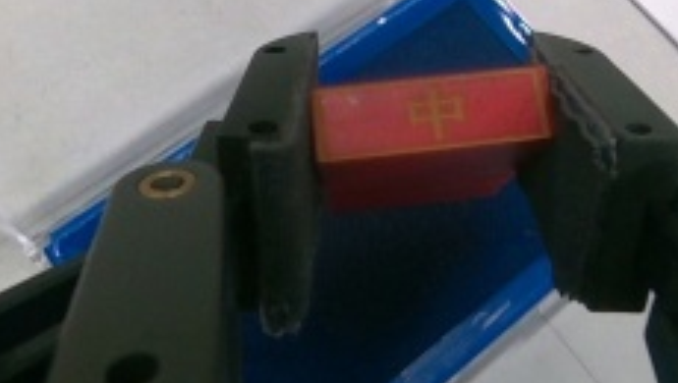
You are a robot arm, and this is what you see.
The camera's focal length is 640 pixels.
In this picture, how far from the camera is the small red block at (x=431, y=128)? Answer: Around 10 cm.
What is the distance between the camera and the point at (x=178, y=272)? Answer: Around 7 cm.
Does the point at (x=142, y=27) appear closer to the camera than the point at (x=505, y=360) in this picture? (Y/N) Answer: N.
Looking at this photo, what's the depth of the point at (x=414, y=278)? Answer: Around 15 cm.
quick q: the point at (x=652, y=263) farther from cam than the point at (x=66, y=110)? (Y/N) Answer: N.
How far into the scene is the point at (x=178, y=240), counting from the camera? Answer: Around 7 cm.
